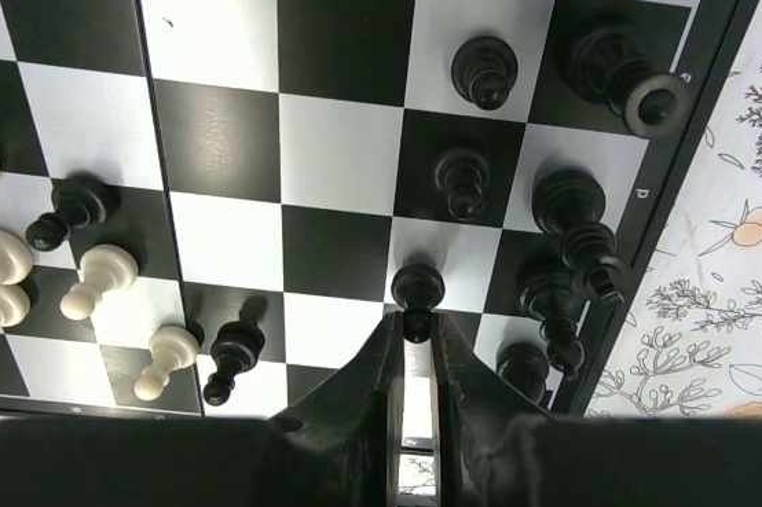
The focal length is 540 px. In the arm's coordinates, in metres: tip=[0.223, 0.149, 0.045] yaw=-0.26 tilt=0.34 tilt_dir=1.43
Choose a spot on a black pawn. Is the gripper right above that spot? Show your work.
Black pawn: pixel (83, 201)
Going straight down, the gripper lands at: (414, 328)
Offset right in the image ≈ -0.090 m
Offset up in the image ≈ 0.033 m
Image right, in the arm's axes = (cos(yaw), sin(yaw)) = (cos(-0.26), sin(-0.26)) = (0.966, -0.257)
Image up, in the arm's axes = (-sin(yaw), cos(yaw)) = (0.257, 0.966)
Move = offset right · image right + offset up · image up = -0.090 · (0.966, -0.257) + 0.033 · (0.257, 0.966) = (-0.078, 0.055) m
Goal = tip + move = (0.223, 0.149) + (-0.078, 0.055) = (0.145, 0.204) m
Length of the move = √((-0.078)² + 0.055²) = 0.095 m
Lined up (within 0.02 m)? 0.095 ≥ 0.02, so no
